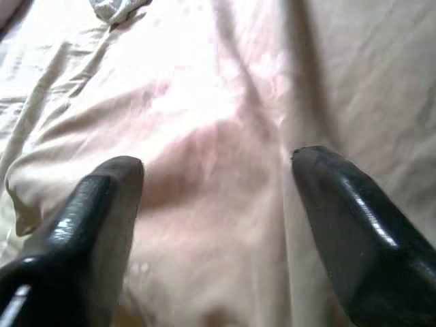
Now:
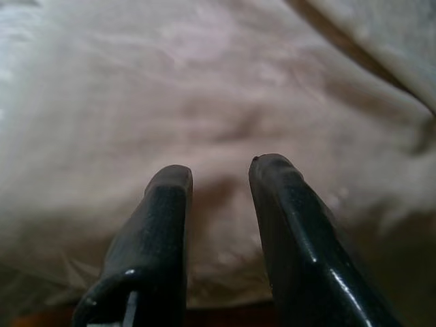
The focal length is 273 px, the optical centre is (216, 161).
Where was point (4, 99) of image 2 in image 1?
[209, 206]
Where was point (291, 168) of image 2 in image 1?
on the gripper
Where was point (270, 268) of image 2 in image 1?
on the gripper
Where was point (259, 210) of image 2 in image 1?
on the gripper
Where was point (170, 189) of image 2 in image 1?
on the gripper
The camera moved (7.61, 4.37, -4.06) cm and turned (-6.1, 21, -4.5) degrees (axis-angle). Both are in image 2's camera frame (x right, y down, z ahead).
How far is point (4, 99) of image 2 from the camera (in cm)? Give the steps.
Same point in image 1: (209, 206)
Lens distortion: small
Without the rotation = (209, 206) rotated by (6.1, -21, 4.5) degrees = (101, 174)
Disparity in x = 101 − 4 = 97 px
Pixels from centre = 101 − 216 = -115 px
Depth = (focal length × move right − pixels from centre × move ahead) / disparity = (273 × 7.61 − (-115) × (-4.06)) / 97 = (2077.53 − 466.9) / 97 = 1610.63 / 97 = 16.6 cm
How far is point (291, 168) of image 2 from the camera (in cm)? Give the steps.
Same point in image 1: it moves with the camera, so can't triangulate
Depth ≈ 8.4 cm
